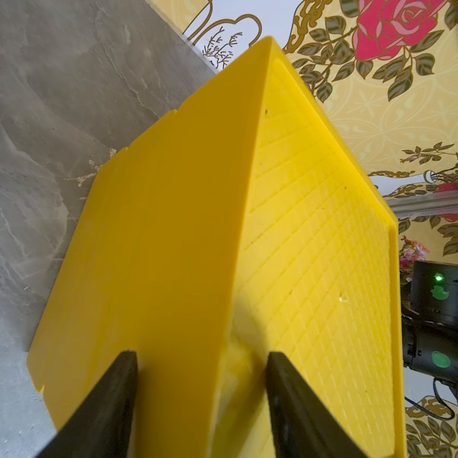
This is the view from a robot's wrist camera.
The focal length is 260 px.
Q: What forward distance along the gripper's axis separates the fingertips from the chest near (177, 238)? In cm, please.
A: 3.6 cm.
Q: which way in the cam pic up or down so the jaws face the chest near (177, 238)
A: Up.
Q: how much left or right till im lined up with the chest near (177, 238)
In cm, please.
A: Left 0.8 cm.
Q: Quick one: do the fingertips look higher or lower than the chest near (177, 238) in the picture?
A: Lower.
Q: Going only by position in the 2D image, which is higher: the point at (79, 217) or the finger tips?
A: The point at (79, 217).
